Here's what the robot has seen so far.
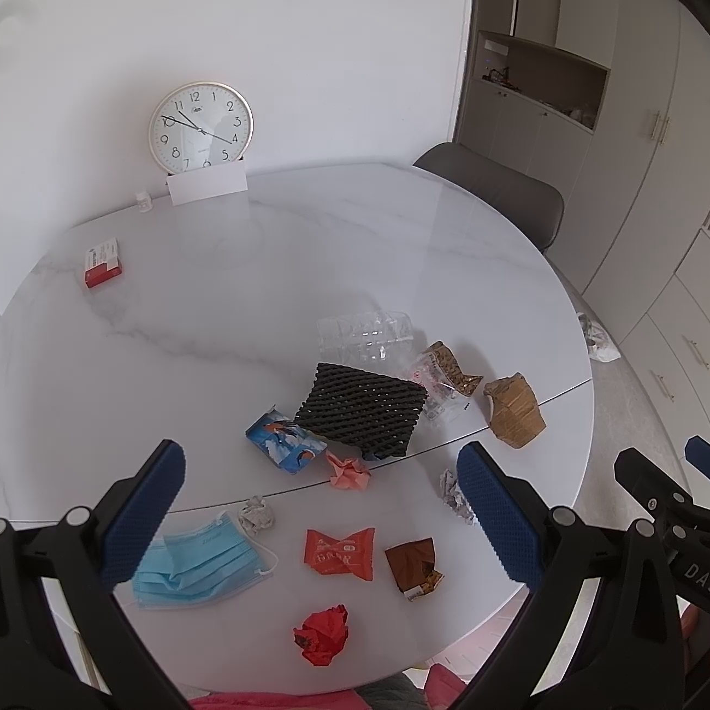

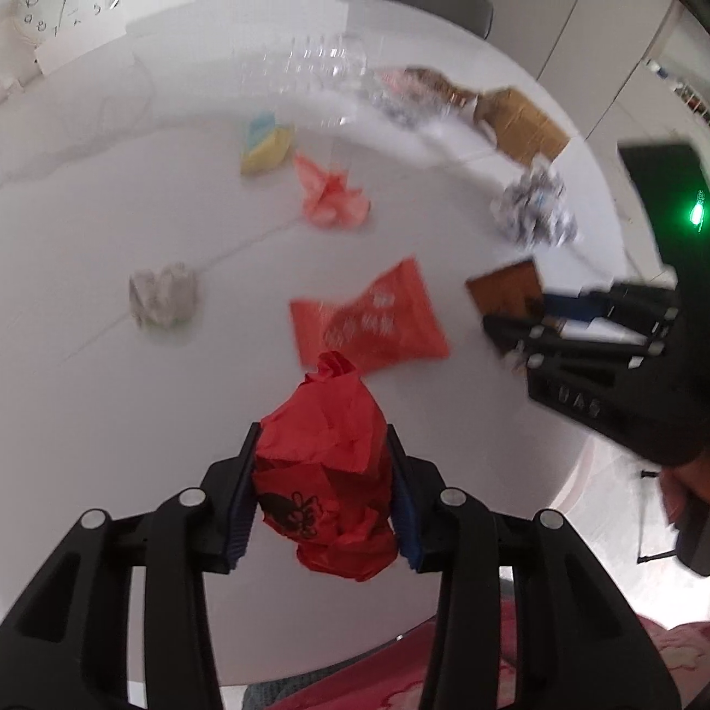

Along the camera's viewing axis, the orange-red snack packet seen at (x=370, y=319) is 6 inches out.
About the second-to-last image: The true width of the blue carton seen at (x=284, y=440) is 2 inches.
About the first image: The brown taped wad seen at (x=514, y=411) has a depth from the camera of 14 inches.
